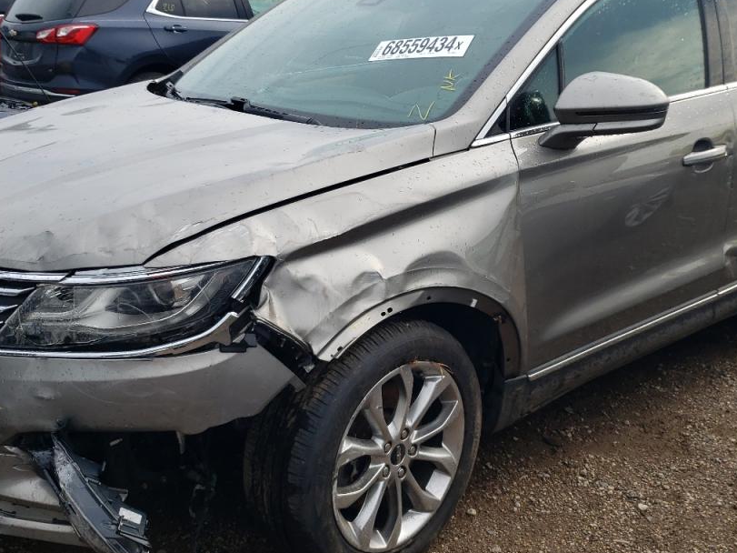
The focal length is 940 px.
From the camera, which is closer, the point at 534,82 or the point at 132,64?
the point at 534,82

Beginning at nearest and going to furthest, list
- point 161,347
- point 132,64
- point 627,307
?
point 161,347
point 627,307
point 132,64

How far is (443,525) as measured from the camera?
2824 millimetres

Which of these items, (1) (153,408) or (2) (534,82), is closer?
(1) (153,408)

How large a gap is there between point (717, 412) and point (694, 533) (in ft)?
3.13

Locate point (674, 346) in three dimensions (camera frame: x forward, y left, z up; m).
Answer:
(4.48, -1.46, -0.34)

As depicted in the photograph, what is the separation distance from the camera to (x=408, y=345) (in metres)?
2.47

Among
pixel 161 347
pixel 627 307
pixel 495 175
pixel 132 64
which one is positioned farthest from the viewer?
pixel 132 64

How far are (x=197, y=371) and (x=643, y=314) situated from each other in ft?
5.90

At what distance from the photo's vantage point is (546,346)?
294 cm

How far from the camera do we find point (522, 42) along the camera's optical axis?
2851 millimetres

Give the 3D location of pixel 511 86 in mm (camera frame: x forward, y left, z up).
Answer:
(2775, -420, 559)

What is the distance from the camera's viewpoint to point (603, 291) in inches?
121

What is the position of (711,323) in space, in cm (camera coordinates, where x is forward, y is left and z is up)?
(372, -135, -19)

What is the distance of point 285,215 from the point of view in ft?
7.49

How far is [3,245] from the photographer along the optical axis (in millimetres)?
2218

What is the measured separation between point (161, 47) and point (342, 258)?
6.61 meters

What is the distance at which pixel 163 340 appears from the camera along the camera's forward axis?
2.12 m

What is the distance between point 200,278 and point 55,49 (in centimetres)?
648

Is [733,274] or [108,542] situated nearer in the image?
[108,542]

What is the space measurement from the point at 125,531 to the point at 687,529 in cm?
180

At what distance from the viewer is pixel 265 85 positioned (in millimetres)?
3197

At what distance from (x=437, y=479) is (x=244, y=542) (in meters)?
0.62
